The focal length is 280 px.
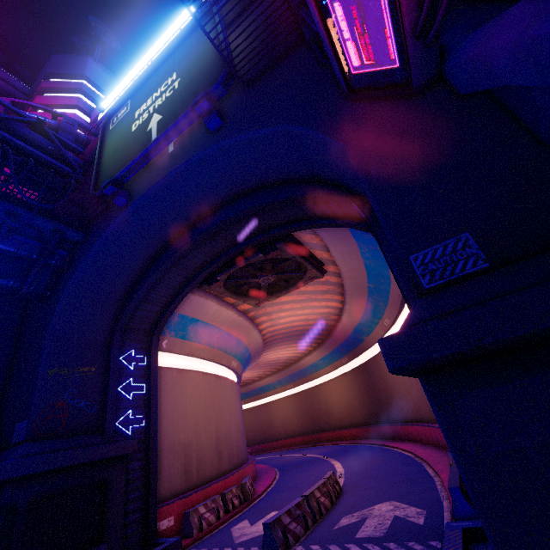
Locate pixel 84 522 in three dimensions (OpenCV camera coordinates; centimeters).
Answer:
(-662, 860, 957)

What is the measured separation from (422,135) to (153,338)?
48.9 feet

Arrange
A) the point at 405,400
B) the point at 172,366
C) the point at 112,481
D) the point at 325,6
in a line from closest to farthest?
the point at 325,6 → the point at 112,481 → the point at 172,366 → the point at 405,400

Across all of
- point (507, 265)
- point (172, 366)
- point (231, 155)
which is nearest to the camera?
point (507, 265)

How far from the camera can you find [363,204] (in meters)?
8.28

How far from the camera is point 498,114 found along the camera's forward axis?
457cm

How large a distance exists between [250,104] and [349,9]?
14.8 ft

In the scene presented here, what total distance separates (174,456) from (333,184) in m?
15.4

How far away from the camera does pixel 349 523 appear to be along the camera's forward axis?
9555 millimetres

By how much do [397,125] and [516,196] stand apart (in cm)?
262

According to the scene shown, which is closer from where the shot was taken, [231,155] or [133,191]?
[231,155]

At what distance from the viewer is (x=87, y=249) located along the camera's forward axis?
38.8 feet

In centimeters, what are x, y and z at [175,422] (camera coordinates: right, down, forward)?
(-552, 820, 1530)

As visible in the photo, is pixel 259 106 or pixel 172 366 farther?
pixel 172 366

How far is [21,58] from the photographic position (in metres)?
48.3

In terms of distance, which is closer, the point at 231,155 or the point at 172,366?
the point at 231,155

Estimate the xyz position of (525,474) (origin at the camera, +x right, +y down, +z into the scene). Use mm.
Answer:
(2612, 2083, 2867)

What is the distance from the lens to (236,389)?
25.2 meters

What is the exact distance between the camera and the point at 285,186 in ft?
33.8

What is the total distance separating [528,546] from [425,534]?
691cm

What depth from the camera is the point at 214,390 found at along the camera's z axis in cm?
1978

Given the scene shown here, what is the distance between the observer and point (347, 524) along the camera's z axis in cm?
952

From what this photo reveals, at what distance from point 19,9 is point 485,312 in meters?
72.4
